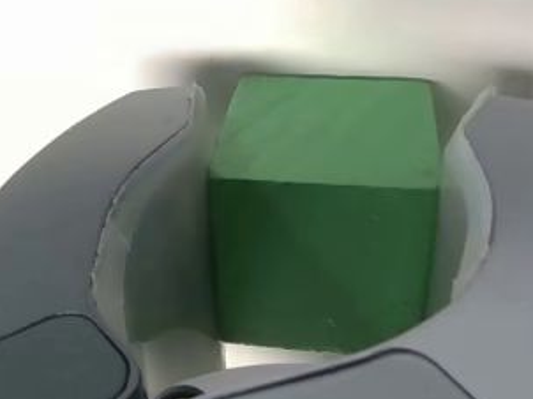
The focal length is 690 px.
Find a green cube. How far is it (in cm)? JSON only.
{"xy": [325, 165], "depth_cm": 11.6}
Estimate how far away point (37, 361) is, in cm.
7.1
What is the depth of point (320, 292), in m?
0.121
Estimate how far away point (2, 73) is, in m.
0.169
